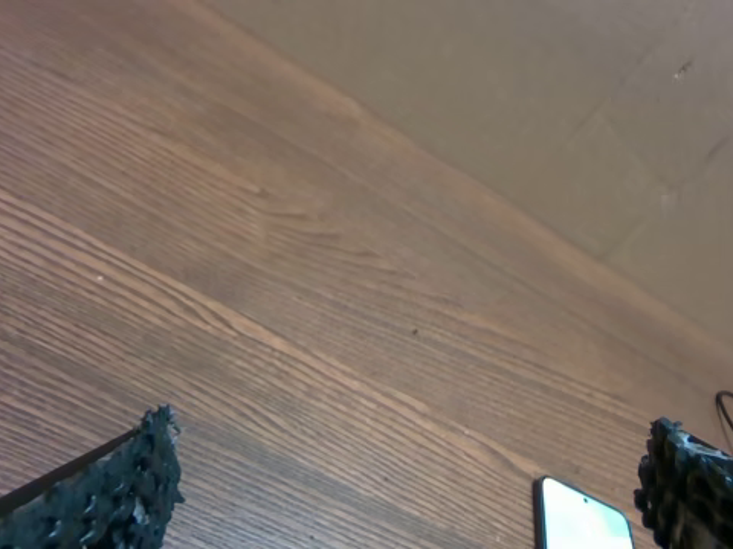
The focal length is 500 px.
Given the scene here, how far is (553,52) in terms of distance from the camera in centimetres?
52.1

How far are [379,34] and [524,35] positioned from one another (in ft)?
0.52

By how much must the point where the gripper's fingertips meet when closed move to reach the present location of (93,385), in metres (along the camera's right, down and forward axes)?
(-0.132, 0.016, 0.142)

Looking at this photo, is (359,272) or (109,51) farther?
(109,51)

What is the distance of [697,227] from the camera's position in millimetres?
591

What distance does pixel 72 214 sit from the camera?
0.30 meters

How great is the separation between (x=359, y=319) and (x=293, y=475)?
0.12m

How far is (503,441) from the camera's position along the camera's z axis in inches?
12.99

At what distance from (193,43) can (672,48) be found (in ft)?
1.61

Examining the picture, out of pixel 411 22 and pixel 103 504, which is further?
pixel 411 22

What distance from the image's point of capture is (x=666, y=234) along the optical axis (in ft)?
1.99

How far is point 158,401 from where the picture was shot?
0.803ft

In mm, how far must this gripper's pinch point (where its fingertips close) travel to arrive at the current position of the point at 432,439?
222

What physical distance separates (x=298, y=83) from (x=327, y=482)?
1.440 feet

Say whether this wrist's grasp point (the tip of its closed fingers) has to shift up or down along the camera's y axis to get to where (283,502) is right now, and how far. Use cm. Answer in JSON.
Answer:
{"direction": "down", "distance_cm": 7.4}

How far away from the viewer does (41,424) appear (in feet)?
0.71

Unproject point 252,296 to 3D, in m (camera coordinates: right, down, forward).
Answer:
(-0.070, 0.014, 0.317)

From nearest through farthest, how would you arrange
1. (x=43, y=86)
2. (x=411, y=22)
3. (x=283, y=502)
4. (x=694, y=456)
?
1. (x=694, y=456)
2. (x=283, y=502)
3. (x=43, y=86)
4. (x=411, y=22)

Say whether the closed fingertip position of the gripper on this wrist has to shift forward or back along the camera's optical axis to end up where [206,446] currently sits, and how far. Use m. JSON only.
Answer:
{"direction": "forward", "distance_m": 0.146}

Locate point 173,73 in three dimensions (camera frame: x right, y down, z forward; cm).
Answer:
(-16.6, -17.4, 44.7)

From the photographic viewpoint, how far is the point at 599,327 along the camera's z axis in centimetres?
50.9

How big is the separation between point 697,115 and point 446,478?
50.1 centimetres

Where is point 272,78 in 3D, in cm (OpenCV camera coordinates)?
(-9.7, -20.6, 53.3)

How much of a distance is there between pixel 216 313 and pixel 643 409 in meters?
0.39

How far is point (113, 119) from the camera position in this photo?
369mm

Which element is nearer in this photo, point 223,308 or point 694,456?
point 694,456

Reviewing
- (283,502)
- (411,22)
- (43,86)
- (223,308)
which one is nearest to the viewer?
(283,502)
